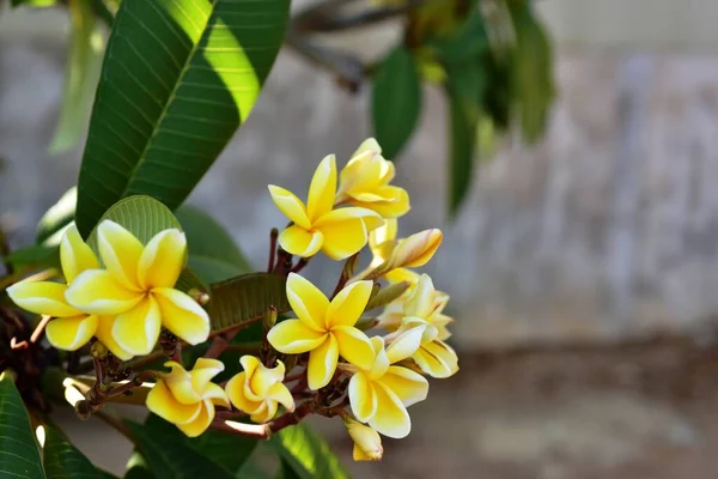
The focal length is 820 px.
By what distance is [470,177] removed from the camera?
1006 millimetres

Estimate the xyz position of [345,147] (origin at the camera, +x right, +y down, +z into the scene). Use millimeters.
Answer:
(-46, -306, 2740)

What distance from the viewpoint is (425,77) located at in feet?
3.66

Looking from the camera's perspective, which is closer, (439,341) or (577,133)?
(439,341)

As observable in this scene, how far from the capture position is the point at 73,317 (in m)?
0.27

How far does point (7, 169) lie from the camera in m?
2.41

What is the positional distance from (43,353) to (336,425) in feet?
6.93

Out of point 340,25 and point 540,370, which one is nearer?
point 340,25

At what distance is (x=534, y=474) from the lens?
7.66ft

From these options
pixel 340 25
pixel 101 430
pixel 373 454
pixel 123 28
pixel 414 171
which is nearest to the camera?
pixel 373 454

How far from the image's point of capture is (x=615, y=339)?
316 cm

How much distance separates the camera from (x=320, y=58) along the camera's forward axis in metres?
0.98

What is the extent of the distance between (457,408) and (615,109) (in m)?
1.24

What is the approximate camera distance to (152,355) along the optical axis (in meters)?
0.32

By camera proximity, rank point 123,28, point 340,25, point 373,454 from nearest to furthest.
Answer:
point 373,454, point 123,28, point 340,25

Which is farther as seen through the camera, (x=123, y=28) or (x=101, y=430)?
(x=101, y=430)

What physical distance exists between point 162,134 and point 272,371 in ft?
0.58

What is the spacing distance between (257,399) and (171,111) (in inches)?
7.3

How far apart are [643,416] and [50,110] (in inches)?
82.6

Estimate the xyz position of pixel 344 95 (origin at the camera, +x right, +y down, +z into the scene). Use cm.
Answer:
(-5, -48, 273)

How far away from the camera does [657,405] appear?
2.76m

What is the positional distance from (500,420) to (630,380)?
586 mm

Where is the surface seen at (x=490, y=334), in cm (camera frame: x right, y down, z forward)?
(49, 35, 304)
